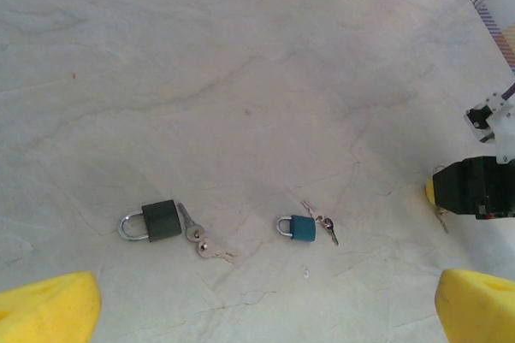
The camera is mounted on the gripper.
If the image gets a direction arrow showing which way the dark padlock @ (160, 215) must move to reach the gripper, does it point right or left?
Answer: right
To wedge a folded napkin into the gap between the blue padlock @ (302, 225) and the small key @ (207, 248), which side of the small key @ (207, 248) should it go against, from the camera's view: left or right?
Answer: right
Using only one horizontal arrow key, which one, right or left, walks a crosshair from the dark padlock @ (160, 215) onto the blue padlock @ (302, 225)?
Answer: right
